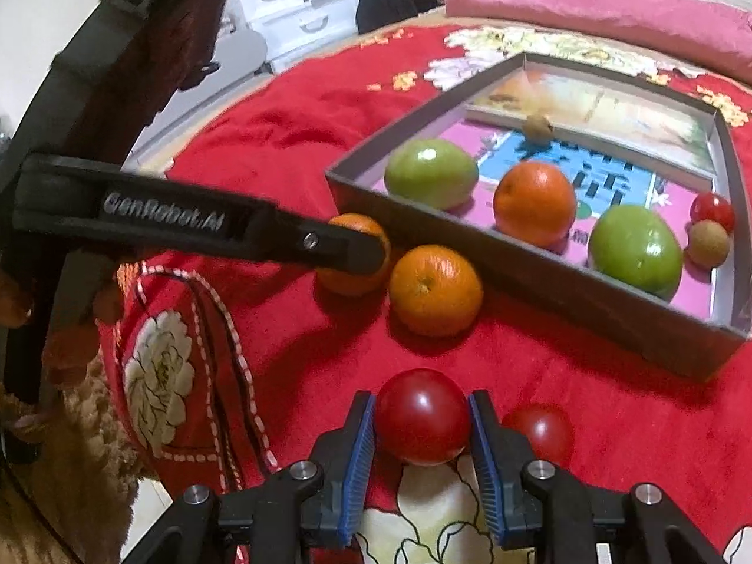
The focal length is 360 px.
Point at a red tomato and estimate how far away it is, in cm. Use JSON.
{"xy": [421, 414], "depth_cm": 10.2}
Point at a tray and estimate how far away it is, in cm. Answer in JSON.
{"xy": [521, 279], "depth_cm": 15.2}
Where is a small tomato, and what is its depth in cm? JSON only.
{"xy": [713, 210], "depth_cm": 15.0}
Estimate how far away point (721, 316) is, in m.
0.128
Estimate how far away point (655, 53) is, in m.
0.429
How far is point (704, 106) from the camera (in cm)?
23.6
